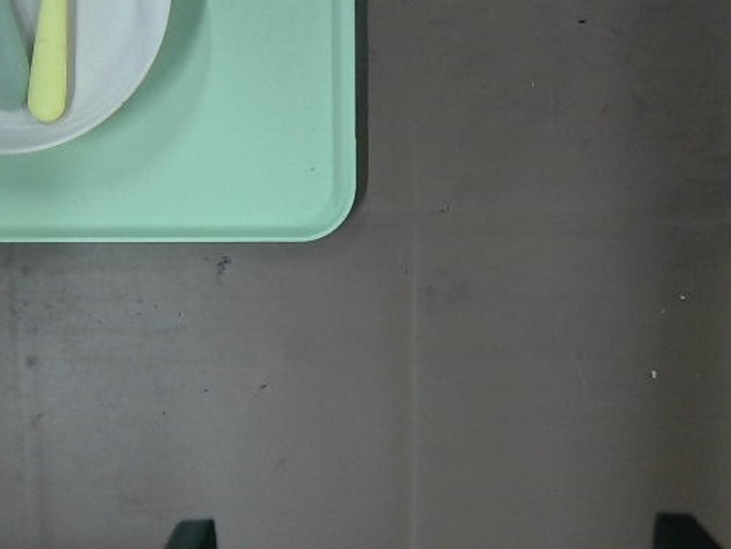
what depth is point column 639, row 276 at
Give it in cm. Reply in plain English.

Close to 44.7 cm.

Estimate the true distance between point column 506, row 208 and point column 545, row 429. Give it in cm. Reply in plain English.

Around 14.4 cm, point to point.

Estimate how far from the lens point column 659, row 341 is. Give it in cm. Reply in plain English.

I'd say 45.1 cm.

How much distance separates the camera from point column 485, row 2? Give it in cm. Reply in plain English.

About 43.2 cm.

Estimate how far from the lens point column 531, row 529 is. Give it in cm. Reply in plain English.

Maybe 46.4 cm.

